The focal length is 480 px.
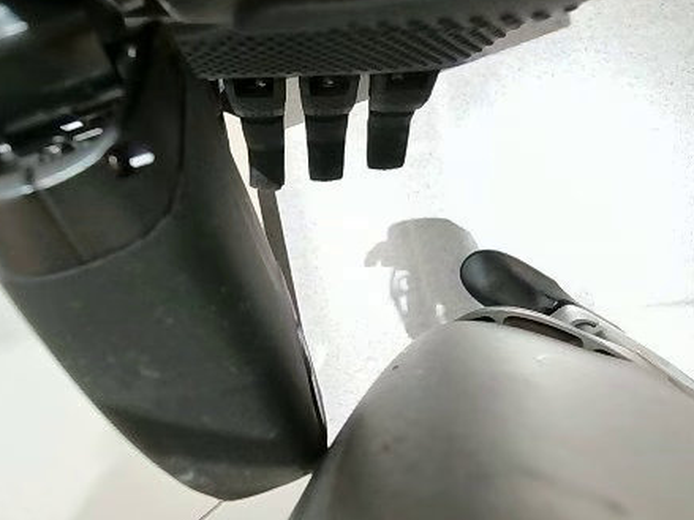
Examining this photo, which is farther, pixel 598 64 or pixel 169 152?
pixel 598 64

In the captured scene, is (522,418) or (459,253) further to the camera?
(459,253)

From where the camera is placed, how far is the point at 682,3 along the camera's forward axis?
1.964 feet

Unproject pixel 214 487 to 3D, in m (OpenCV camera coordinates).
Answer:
(-0.023, 0.040, 0.081)

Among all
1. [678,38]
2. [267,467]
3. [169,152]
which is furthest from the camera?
[678,38]

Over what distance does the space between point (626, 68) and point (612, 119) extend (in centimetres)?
6.0

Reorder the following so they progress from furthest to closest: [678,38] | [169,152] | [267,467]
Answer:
[678,38] > [267,467] > [169,152]

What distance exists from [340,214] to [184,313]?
722mm

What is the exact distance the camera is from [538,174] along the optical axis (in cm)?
64.5

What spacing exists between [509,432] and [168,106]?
0.09m

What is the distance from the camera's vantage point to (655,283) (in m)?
0.62

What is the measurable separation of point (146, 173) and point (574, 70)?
2.274ft

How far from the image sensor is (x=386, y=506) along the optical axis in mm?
83

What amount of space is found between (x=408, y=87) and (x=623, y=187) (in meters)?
0.59

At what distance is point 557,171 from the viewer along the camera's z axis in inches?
25.13

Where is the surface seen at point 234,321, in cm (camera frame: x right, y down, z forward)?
(-1.5, 0.9, 6.4)

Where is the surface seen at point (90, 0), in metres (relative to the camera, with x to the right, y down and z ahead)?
(-0.025, -0.025, 0.045)

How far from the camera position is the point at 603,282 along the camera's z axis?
0.63 metres

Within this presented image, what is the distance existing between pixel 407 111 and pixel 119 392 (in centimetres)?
11.3

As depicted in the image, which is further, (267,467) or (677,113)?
(677,113)

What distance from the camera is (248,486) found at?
84 millimetres

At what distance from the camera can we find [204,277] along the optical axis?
0.06 metres

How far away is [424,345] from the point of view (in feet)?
0.51
